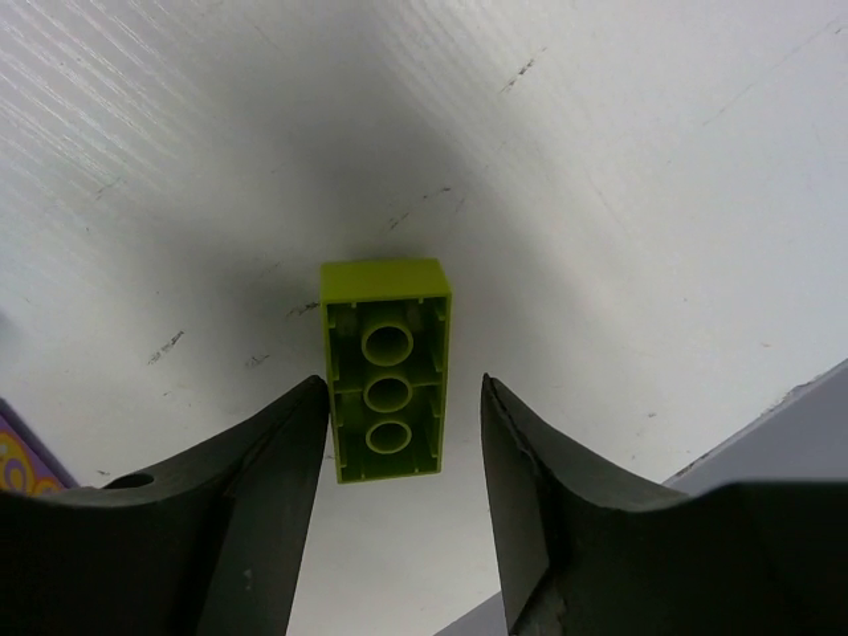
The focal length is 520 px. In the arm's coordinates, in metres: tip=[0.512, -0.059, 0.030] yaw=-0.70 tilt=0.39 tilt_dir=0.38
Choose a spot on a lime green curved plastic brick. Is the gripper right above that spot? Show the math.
Lime green curved plastic brick: pixel (384, 308)
Spot straight below the gripper: (402, 383)
Offset right in the image ≈ -0.005 m
Offset up in the image ≈ 0.030 m
Image right, in the arm's axes = (cos(yaw), sin(yaw)) = (cos(-0.70), sin(-0.70)) = (0.765, -0.644)
Image up, in the arm's axes = (-sin(yaw), cos(yaw)) = (0.644, 0.765)
Move = offset right * image right + offset up * image up = -0.005 * (0.765, -0.644) + 0.030 * (0.644, 0.765) = (0.015, 0.026) m
Goal = tip + move = (0.512, -0.059) + (0.015, 0.026) = (0.527, -0.033) m
Distance to move = sqrt(0.015^2 + 0.026^2) = 0.030 m
Lined up (within 0.02 m)? 0.030 >= 0.02, so no
